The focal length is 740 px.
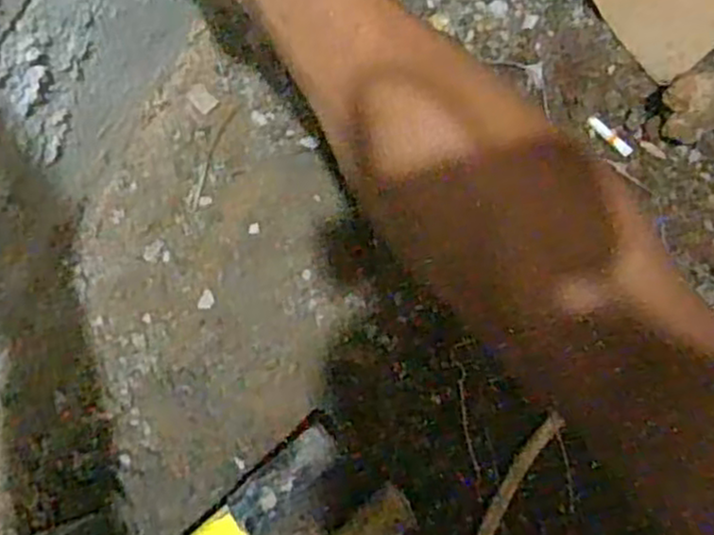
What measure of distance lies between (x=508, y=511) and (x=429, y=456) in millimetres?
66

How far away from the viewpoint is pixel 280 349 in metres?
0.569

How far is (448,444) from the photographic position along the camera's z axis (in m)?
0.563

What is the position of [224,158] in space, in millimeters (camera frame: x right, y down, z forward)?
(-104, -88, 587)

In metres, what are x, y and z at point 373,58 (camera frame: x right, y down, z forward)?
(0.007, -0.082, 0.281)

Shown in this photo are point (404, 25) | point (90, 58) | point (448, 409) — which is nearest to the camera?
point (404, 25)

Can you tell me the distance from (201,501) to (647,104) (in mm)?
449

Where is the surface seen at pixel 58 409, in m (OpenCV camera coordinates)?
(-0.215, 0.099, 0.570)

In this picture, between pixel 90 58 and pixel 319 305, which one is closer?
pixel 90 58

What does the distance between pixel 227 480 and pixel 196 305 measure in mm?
127

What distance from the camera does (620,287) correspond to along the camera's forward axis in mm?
551

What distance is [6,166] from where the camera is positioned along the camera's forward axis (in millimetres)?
460

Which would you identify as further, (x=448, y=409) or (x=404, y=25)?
(x=448, y=409)

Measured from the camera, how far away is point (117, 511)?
0.567m

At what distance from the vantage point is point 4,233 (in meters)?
0.490

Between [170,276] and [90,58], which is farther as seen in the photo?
[170,276]

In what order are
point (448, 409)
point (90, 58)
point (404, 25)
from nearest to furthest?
point (404, 25)
point (90, 58)
point (448, 409)

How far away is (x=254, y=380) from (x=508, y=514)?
8.04 inches

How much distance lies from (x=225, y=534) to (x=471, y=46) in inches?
15.99

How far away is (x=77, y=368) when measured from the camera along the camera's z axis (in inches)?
22.46

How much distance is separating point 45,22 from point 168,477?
0.326m

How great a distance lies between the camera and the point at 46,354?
0.566 metres

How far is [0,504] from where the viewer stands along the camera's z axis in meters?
0.568
